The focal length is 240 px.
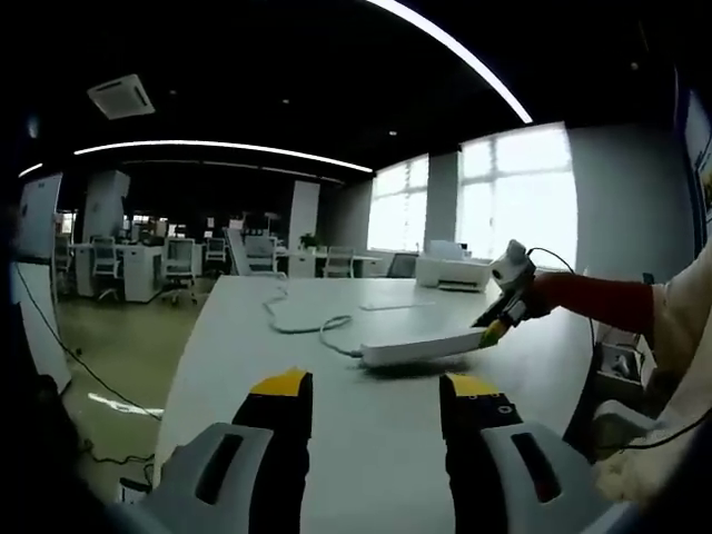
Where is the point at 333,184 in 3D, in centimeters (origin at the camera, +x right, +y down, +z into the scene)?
(-107.3, -230.6, 612.7)

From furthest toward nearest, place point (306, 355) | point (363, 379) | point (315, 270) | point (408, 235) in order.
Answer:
point (408, 235), point (315, 270), point (306, 355), point (363, 379)

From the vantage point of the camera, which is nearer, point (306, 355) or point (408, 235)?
point (306, 355)

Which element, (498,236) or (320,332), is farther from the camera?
(498,236)

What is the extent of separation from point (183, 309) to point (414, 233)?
3828 mm

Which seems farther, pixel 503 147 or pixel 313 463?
pixel 503 147

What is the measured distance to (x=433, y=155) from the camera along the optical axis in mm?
3442

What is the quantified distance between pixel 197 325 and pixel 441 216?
11.128ft

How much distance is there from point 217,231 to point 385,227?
4.379m

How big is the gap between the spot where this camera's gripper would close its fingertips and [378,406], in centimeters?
14.9

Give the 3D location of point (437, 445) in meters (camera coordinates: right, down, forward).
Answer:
(0.061, 0.165, 0.163)

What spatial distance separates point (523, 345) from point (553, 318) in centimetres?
37.2

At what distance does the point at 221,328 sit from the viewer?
37.7 centimetres

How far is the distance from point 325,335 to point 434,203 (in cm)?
338.4

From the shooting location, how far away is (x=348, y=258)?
11.671ft

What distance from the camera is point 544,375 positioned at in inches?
10.68

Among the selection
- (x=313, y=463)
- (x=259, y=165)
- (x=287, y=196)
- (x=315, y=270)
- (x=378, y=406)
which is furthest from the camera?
(x=287, y=196)

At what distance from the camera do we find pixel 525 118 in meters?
1.763

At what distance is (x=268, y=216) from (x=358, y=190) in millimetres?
2540

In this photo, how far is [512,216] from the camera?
2438mm

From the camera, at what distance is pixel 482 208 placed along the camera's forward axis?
9.181ft

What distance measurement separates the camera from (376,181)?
15.999 feet

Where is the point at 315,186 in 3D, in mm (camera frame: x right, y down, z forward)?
(-1493, -2138, 5784)

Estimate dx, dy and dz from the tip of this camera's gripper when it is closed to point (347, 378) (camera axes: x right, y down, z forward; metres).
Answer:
(-0.030, 0.099, 0.162)

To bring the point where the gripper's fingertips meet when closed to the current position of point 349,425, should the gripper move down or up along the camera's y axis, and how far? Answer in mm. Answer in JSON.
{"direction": "down", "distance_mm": 106}

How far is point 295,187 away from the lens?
546.1 centimetres

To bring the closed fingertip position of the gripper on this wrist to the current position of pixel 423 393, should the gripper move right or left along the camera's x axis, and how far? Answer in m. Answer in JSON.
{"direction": "right", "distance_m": 0.067}
